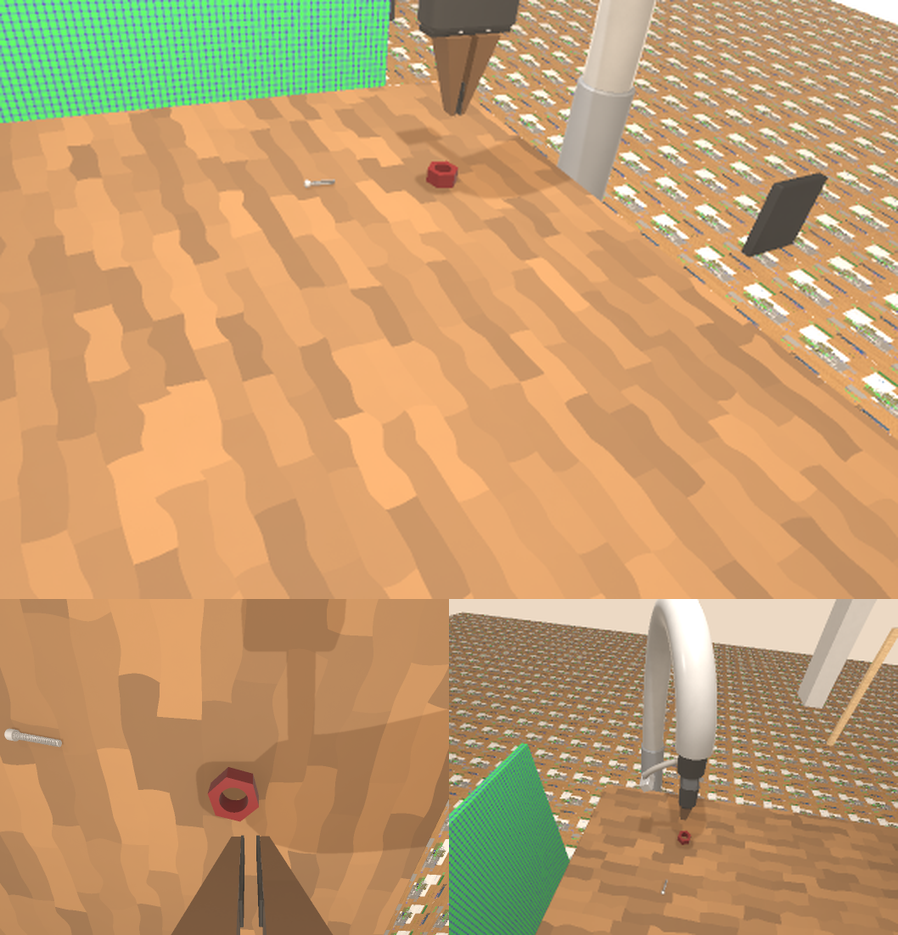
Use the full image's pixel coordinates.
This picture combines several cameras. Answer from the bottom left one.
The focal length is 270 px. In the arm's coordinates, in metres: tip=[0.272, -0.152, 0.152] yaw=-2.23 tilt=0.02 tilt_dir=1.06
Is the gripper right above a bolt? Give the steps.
Bolt: at (31, 738)
Spot straight below the gripper: (251, 787)
Offset right in the image: about -0.147 m
Offset up in the image: about 0.031 m
Image right, in the arm's axes = (cos(yaw), sin(yaw)) = (cos(-2.23), sin(-2.23)) = (-0.612, -0.790)
Image up, in the arm's axes = (-sin(yaw), cos(yaw)) = (0.790, -0.612)
Move = offset right * image right + offset up * image up = -0.147 * (-0.612, -0.790) + 0.031 * (0.790, -0.612) = (0.114, 0.097) m
New position = tip + move = (0.272, -0.152) + (0.114, 0.097) = (0.386, -0.055) m
Distance to move = sqrt(0.114^2 + 0.097^2) = 0.150 m
Lined up (within 0.02 m)? 0.150 >= 0.02, so no
